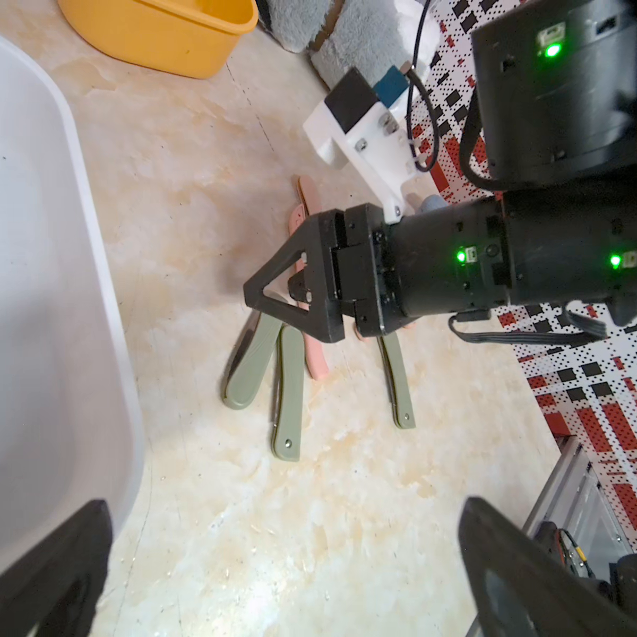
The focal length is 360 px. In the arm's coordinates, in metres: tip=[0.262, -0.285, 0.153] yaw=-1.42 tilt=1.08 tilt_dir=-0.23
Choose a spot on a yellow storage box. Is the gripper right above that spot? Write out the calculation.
Yellow storage box: at (177, 36)
Where the gripper would land: (136, 517)
Error right in the picture ≈ -0.042 m (measured parallel to the ground, though from here the point appears right of the landing spot)
Error up in the picture ≈ 0.323 m
Picture right, in the arm's axes = (cos(yaw), sin(yaw)) = (cos(-1.42), sin(-1.42)) = (0.150, -0.989)
Picture up, in the arm's axes = (-sin(yaw), cos(yaw)) = (0.989, 0.150)
Move = error right × picture right + error up × picture up = -0.042 × (0.150, -0.989) + 0.323 × (0.989, 0.150) = (0.313, 0.090) m
Target = tip + move = (0.262, -0.285) + (0.313, 0.090) = (0.575, -0.195) m
Length of the move = √(0.313² + 0.090²) = 0.326 m
Lined up (within 0.02 m)? 0.326 ≥ 0.02, so no
